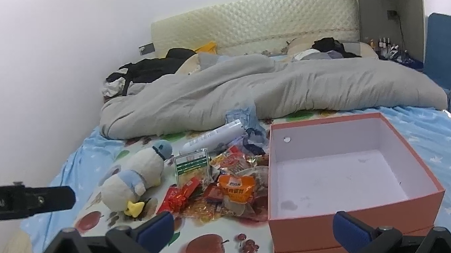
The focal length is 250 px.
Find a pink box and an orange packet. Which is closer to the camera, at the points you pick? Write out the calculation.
Pink box: pixel (352, 164), depth ≈ 62.4 cm
Orange packet: pixel (237, 188), depth ≈ 52.4 cm
Comparison: 52.4 < 62.4
Answer: orange packet
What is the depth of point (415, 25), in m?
1.48
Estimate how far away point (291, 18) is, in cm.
181.5
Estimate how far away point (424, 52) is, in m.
1.47
